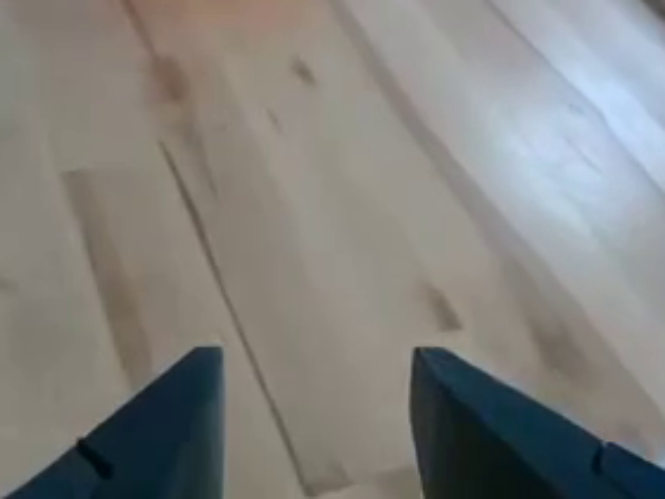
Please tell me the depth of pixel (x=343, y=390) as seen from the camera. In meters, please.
0.276 meters

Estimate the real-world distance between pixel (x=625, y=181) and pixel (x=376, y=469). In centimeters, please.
20.9 centimeters

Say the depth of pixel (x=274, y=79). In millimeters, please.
373 millimeters

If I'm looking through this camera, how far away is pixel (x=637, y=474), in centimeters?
7.5 centimeters

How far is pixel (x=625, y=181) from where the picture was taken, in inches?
15.3 inches

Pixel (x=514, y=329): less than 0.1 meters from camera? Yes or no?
No

